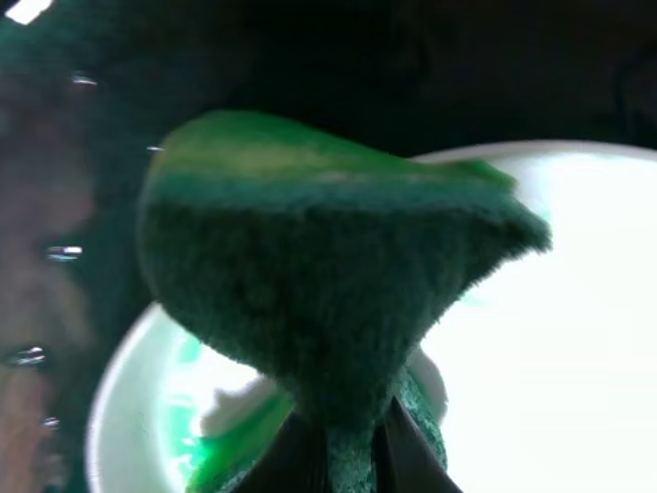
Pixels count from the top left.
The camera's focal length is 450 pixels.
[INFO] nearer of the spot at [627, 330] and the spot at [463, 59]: the spot at [463, 59]
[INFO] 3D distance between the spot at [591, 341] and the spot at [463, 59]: 8.5 centimeters
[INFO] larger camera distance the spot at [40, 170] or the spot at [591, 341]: the spot at [591, 341]
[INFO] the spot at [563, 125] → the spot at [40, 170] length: 10.7 centimeters
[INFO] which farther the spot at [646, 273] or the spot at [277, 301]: the spot at [646, 273]
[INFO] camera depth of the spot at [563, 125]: 9.0 centimeters
